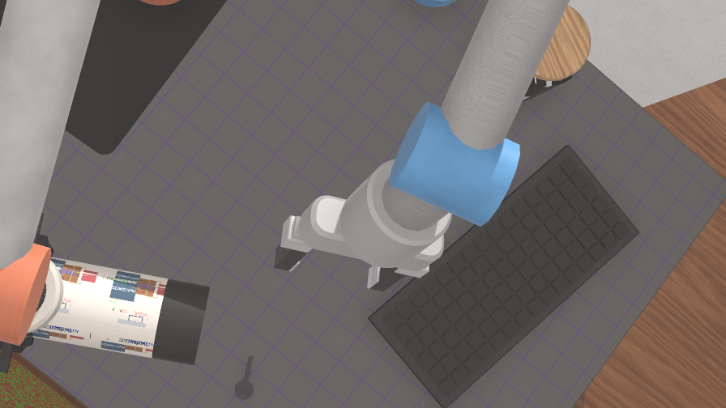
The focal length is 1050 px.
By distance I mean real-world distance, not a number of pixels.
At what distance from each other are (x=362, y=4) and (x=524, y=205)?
0.942 ft

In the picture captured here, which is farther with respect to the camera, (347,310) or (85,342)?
(347,310)

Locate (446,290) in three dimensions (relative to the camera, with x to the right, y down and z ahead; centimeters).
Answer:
(9.1, 9.4, 115.0)

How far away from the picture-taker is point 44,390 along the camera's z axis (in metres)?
1.728

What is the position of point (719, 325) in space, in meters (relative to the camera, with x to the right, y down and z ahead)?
(0.684, 0.232, 2.016)

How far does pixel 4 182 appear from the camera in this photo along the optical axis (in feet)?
2.124

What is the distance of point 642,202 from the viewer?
1.213 metres

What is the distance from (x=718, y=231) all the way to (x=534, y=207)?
0.988 meters

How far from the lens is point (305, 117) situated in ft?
3.773

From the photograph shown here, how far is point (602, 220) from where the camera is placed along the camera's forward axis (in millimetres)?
1188

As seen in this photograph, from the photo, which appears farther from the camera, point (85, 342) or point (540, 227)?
point (540, 227)

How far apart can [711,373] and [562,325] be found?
3.113 ft

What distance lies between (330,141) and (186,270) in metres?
0.209

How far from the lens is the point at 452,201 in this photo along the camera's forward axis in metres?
0.701

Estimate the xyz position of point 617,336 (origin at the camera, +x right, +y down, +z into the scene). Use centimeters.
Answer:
(28.9, 15.1, 119.6)

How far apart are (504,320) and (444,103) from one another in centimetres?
50.5

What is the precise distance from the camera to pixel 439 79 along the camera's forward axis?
1.180 meters

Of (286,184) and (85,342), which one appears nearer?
(85,342)

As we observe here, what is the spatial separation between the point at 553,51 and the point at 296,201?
31.4 centimetres

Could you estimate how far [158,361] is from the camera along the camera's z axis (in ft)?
3.624

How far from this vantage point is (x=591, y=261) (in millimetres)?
1179
